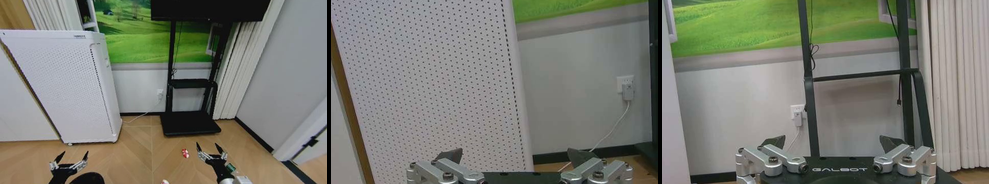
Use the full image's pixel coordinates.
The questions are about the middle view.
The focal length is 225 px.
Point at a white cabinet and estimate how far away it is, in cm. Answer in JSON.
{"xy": [429, 76], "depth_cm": 68.2}
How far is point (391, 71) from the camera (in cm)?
68.9
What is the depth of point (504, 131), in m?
0.697
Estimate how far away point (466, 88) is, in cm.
68.0
